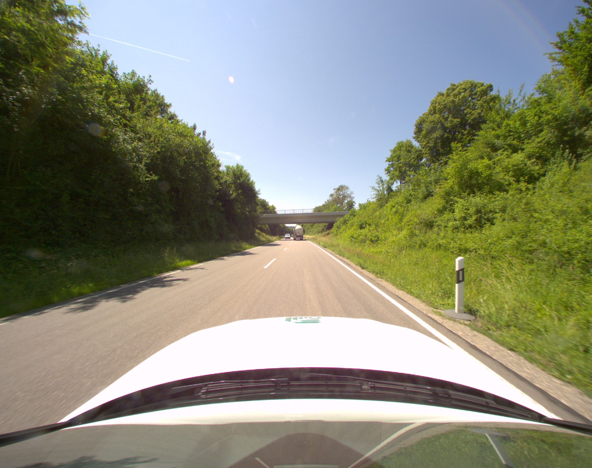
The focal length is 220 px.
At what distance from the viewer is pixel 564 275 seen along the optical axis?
564 centimetres

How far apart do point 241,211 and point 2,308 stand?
32.6 m

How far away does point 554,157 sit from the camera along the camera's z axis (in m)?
11.5

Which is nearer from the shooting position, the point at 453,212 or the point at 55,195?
the point at 55,195

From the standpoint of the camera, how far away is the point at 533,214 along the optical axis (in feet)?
25.7

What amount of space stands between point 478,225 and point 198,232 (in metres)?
21.2

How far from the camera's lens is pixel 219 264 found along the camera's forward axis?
12.2 meters

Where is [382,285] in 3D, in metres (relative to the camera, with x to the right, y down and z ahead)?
(2.34, 1.49, 6.32)

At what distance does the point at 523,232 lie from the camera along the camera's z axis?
7733 millimetres

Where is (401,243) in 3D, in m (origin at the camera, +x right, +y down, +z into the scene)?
(7.32, 0.77, 16.05)

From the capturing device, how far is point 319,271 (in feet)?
29.7

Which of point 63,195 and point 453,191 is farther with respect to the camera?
point 453,191

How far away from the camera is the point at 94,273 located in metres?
7.77

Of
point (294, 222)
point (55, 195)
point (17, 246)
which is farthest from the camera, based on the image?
point (294, 222)

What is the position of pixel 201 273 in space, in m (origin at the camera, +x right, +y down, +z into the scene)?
(-4.13, 1.67, 9.26)

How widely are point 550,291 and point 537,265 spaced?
7.02 ft

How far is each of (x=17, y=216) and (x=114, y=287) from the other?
510 cm

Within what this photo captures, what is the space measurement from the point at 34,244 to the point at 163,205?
24.5 ft

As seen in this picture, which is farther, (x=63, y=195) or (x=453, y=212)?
(x=453, y=212)

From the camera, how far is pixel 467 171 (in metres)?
12.9

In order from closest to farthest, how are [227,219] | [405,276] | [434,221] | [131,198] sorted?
[405,276]
[131,198]
[434,221]
[227,219]

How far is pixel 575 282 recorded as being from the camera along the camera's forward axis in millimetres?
4907

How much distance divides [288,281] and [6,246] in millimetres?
10516
